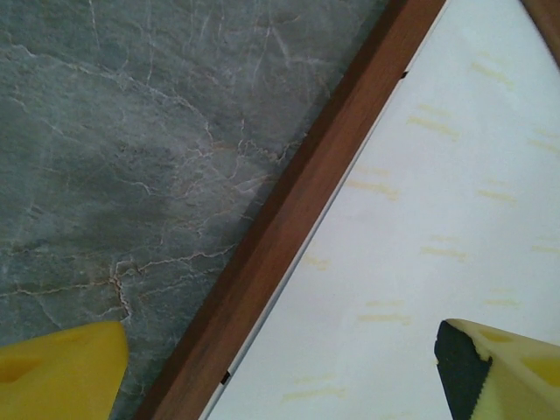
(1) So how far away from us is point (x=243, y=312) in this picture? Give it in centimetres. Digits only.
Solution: 12
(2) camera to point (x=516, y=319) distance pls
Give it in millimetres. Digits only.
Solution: 201
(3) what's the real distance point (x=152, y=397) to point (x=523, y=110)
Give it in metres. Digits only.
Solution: 0.22
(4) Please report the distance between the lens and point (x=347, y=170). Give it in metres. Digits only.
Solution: 0.15
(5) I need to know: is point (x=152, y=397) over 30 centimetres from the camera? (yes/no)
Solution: No.
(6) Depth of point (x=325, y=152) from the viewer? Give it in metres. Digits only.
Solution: 0.13
